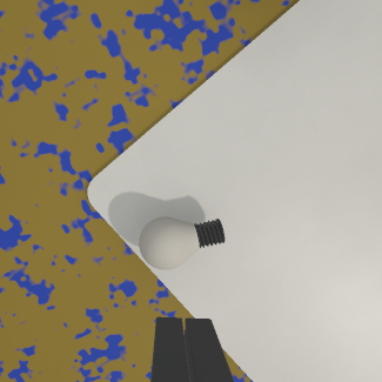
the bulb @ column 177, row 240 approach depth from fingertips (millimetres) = 64
